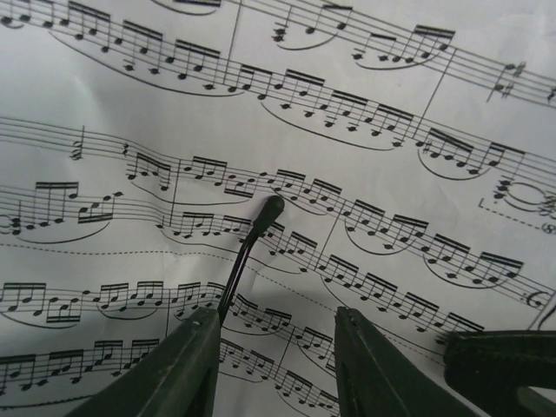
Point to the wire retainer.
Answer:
[248,251]

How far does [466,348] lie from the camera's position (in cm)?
9.2

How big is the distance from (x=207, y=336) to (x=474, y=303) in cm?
7.4

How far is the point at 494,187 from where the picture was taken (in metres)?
0.090

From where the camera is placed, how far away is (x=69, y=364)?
0.101m

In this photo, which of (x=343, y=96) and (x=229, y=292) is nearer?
(x=343, y=96)

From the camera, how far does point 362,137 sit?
0.296ft

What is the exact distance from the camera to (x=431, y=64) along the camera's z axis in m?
0.082

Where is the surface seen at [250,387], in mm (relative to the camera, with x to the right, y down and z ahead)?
(-9, 67, 124)

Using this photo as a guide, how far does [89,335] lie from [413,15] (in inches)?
4.83

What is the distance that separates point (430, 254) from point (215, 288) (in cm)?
6.7

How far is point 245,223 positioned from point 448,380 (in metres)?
0.074

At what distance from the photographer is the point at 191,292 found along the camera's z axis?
109 millimetres

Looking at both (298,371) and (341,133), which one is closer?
(341,133)

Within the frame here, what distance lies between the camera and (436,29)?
0.078 metres

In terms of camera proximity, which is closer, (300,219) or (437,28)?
(437,28)

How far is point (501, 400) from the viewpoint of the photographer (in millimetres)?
88

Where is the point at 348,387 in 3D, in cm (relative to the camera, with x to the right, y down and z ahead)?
(1.7, 4.2, 7.8)
